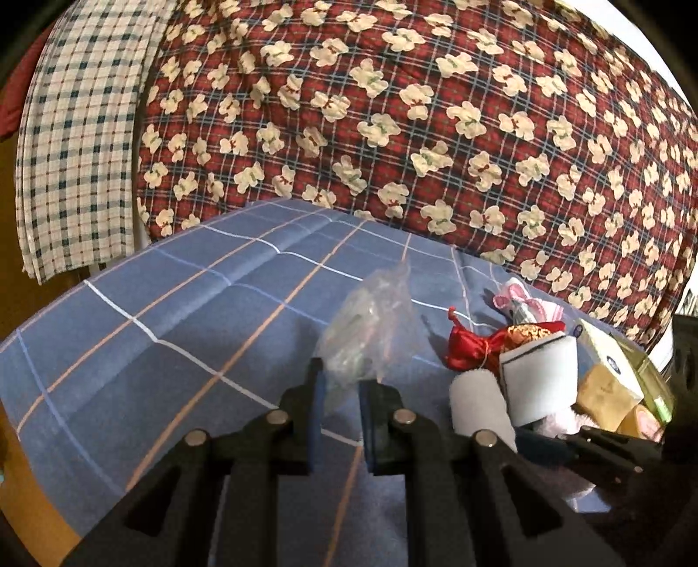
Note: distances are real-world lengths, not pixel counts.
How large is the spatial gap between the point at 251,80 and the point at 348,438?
0.642 m

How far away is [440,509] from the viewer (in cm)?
4.2

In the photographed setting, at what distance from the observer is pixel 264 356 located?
16.5cm

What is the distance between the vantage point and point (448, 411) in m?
0.162

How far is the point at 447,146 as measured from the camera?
39.1cm

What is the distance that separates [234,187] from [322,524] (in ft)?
2.100

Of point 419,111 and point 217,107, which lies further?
point 217,107

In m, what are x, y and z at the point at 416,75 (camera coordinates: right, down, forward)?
(0.133, -0.394, 0.336)

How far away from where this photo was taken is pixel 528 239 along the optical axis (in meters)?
0.438

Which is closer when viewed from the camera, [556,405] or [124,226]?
[556,405]

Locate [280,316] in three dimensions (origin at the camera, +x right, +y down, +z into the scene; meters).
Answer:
(-0.048, 0.014, 0.204)

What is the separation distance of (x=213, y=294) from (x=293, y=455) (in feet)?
0.569

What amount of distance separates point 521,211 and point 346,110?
0.385m

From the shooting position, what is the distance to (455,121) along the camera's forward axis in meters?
0.360

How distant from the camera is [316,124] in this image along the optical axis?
42.9cm

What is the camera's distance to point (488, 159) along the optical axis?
38.1cm

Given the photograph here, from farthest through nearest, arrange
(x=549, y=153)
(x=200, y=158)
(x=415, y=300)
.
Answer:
(x=200, y=158)
(x=549, y=153)
(x=415, y=300)
